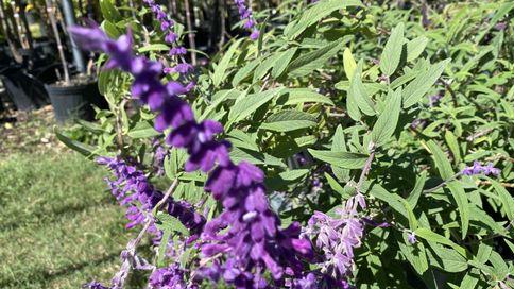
Please compare the purple flower spike at x=480, y=170 and the black plastic nursery pot at x=74, y=100 and say which is nearer to the camera. the purple flower spike
Please compare the spot at x=81, y=250 and the spot at x=177, y=135 and say which is nearer to the camera. the spot at x=177, y=135
Please compare the spot at x=71, y=179 and the spot at x=50, y=243 and say which is nearer to the camera. the spot at x=50, y=243
